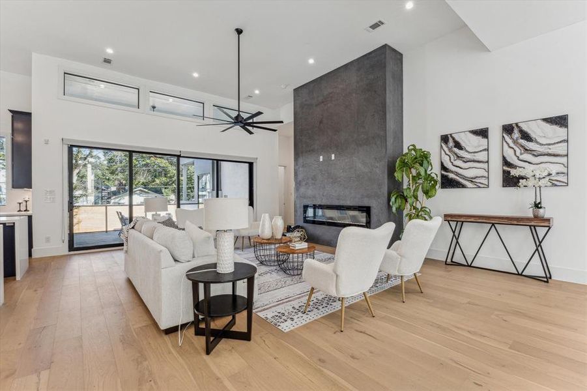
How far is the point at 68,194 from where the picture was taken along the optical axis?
549cm

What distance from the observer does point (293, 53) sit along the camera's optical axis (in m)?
5.29

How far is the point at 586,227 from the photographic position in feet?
11.6

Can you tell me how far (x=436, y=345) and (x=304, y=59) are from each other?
17.3 ft

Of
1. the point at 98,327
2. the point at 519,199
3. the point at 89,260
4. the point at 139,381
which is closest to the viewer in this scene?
the point at 139,381

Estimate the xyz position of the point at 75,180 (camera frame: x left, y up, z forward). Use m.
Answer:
(4.52, 0.32, 5.64)

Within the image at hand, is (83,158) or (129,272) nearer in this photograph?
(129,272)

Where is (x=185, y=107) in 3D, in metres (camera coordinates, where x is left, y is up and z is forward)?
(2.75, 2.25, 6.91)

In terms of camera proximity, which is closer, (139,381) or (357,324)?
(139,381)

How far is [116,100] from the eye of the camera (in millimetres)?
5988

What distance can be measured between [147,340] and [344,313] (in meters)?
1.80

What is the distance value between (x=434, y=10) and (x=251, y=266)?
4.52m

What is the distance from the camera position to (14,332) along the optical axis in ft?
7.65

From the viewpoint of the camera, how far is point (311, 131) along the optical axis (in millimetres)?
6605

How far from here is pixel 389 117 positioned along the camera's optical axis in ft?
16.6

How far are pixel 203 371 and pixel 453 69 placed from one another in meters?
5.56

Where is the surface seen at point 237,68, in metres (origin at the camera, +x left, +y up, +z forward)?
(1.21, 2.74, 5.86)

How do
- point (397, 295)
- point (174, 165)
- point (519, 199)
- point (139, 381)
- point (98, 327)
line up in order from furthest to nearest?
point (174, 165), point (519, 199), point (397, 295), point (98, 327), point (139, 381)

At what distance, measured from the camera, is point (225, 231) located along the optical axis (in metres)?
2.27

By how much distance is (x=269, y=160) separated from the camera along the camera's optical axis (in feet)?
27.5

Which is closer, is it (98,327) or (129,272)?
(98,327)

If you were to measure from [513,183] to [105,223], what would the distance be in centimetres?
765

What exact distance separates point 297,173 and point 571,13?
17.2ft
